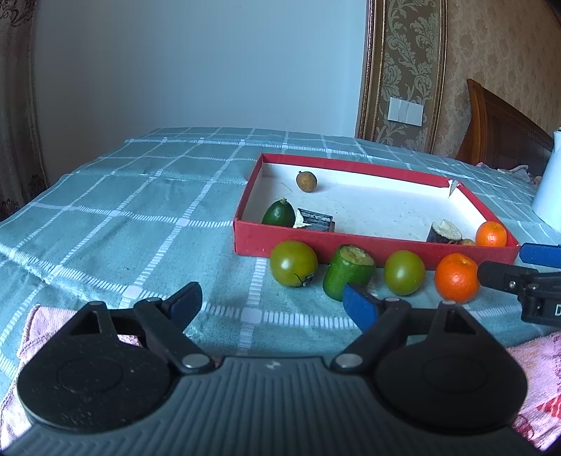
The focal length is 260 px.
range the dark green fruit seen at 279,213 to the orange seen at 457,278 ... 154 mm
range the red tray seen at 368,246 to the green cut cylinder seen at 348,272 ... 36 mm
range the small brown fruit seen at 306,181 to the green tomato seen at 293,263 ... 162 mm
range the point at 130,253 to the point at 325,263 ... 167 mm
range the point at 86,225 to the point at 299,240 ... 225 mm
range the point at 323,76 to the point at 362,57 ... 156 mm
